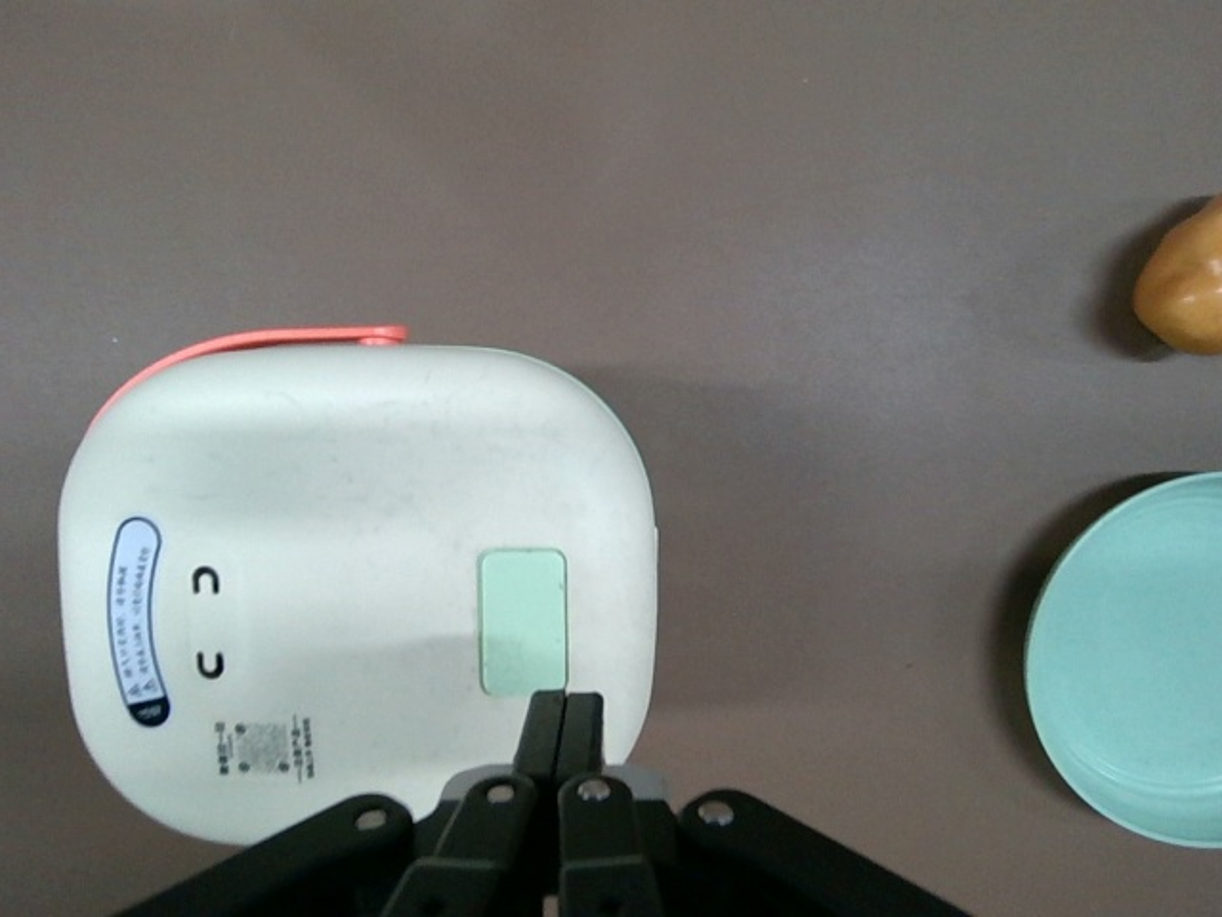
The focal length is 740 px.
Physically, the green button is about 0.045 m in length.
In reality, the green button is 0.026 m wide.
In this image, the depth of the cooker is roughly 0.216 m.
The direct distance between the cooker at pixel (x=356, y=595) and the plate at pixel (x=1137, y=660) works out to 0.402 m.
